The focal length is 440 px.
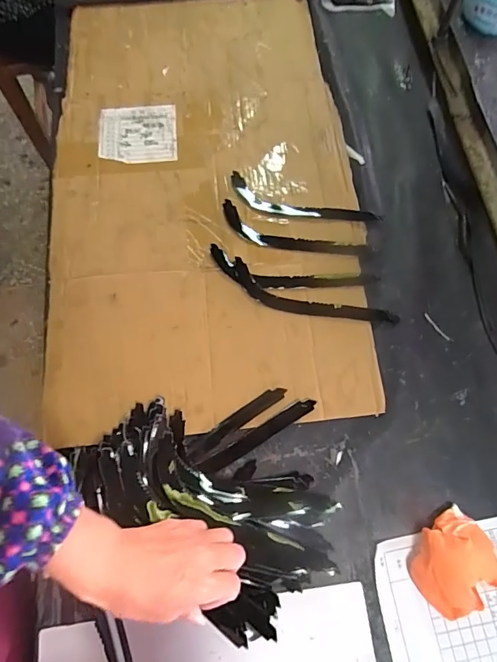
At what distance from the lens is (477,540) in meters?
0.43

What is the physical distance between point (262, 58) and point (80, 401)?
0.59m

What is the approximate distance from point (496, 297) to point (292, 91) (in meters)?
0.43

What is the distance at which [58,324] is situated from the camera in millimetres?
549

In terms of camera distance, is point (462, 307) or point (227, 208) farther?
point (227, 208)

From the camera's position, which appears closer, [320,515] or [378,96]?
[320,515]

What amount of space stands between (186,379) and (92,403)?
10.8 centimetres

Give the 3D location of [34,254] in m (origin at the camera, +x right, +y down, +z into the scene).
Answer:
(-0.729, -0.263, 1.536)

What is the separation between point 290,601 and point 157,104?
68.3cm

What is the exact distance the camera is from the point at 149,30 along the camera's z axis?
720mm

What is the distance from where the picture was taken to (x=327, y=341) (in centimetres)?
52.5

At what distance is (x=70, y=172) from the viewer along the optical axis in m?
0.64

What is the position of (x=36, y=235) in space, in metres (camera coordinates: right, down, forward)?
(-0.751, -0.339, 1.591)

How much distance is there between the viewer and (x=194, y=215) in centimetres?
60.0

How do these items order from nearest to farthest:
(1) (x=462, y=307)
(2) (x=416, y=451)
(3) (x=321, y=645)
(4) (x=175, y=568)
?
1. (4) (x=175, y=568)
2. (3) (x=321, y=645)
3. (2) (x=416, y=451)
4. (1) (x=462, y=307)

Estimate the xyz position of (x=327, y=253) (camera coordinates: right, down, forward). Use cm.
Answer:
(10.4, -10.2, 57.3)

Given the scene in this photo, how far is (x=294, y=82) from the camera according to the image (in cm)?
67.5

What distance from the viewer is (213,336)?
0.54m

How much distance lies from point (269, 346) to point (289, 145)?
0.31 meters

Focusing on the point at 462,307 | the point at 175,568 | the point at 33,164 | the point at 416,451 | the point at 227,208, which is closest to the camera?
the point at 175,568

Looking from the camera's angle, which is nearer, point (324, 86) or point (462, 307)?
point (462, 307)

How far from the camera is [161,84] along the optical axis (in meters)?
0.69

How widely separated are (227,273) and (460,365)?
308 millimetres
